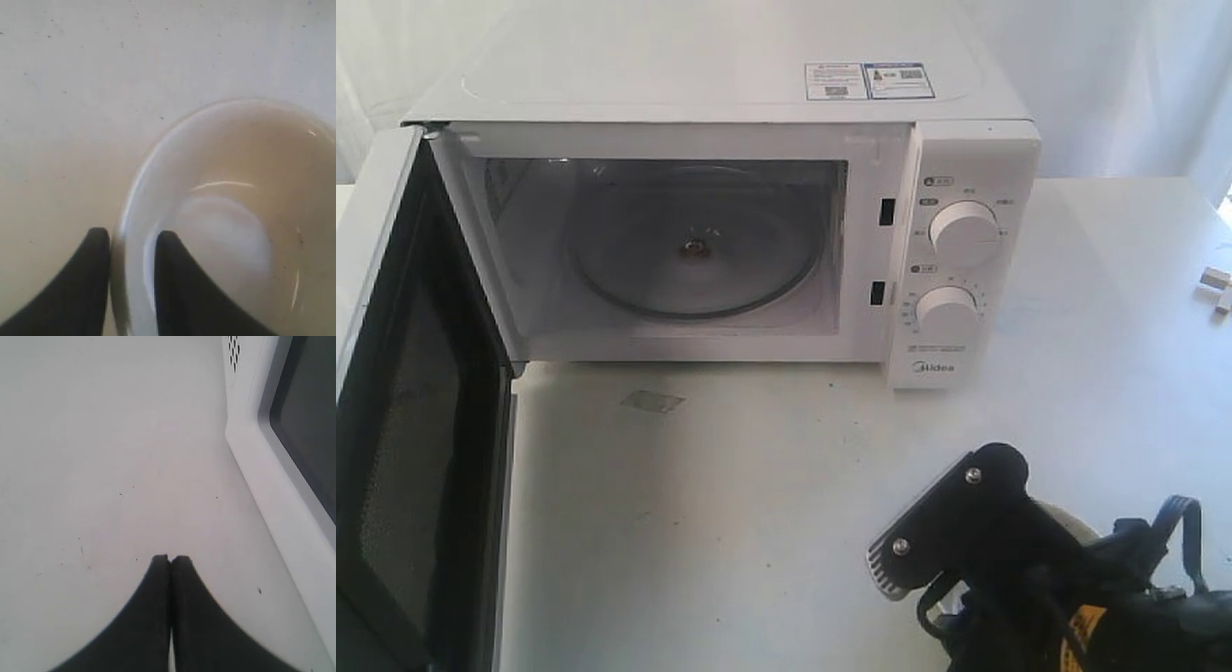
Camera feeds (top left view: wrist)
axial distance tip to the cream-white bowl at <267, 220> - 0.050 metres.
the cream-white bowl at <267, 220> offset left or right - Right by 0.057 metres.
